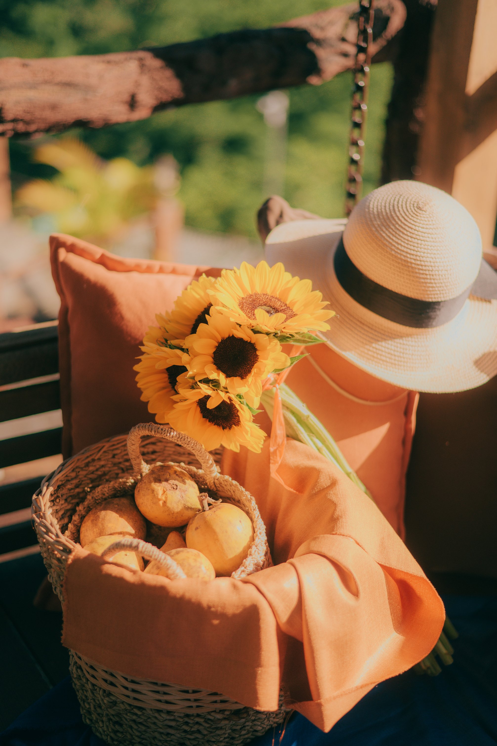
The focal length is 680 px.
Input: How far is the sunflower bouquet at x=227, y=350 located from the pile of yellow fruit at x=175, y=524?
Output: Approximately 22.3 cm
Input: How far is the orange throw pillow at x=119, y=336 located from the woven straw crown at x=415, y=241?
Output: Approximately 37.1 cm
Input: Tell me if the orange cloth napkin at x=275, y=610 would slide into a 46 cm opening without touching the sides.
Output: Yes
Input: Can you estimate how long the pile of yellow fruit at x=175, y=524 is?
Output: Approximately 17.8 cm
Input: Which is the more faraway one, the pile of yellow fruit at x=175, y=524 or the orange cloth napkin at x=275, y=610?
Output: The pile of yellow fruit
